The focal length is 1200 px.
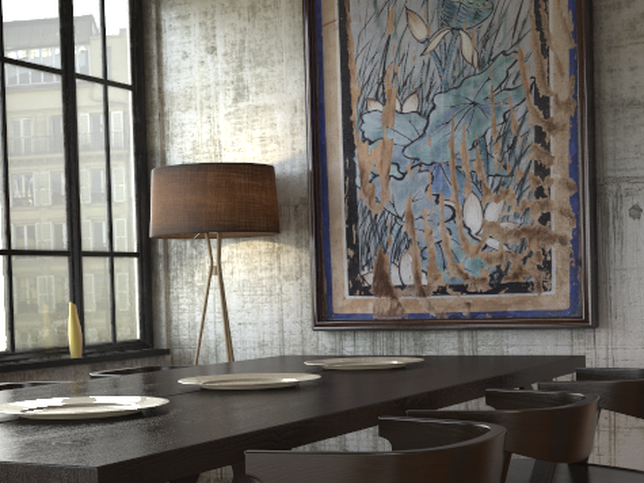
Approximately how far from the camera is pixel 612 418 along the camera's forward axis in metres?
6.30

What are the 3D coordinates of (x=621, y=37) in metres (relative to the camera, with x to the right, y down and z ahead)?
(1.53, -1.04, 6.34)

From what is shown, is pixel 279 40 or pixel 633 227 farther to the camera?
pixel 279 40

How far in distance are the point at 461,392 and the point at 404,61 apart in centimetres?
302

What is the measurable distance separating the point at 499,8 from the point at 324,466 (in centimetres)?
443

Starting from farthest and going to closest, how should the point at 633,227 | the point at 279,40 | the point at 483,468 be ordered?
the point at 279,40 → the point at 633,227 → the point at 483,468

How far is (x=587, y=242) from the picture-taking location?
6.26 meters

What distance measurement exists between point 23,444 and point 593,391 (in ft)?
7.50

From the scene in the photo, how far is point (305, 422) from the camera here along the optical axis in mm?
3178

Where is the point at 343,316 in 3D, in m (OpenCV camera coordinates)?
(0.12, 0.44, 6.95)

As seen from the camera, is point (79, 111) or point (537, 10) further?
point (79, 111)

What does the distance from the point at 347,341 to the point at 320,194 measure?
0.87m

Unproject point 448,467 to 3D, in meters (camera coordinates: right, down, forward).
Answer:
(0.28, 0.50, 2.64)

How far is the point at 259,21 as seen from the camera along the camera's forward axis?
7322 mm

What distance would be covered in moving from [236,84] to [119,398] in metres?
3.93

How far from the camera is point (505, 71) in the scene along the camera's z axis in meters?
6.56

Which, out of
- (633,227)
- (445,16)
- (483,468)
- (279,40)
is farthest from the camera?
(279,40)

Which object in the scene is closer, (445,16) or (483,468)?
(483,468)

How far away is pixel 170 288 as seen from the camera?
24.9 feet

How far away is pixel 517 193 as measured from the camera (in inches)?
256

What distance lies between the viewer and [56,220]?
681 centimetres

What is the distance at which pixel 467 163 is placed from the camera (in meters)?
6.64

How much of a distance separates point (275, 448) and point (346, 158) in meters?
4.08
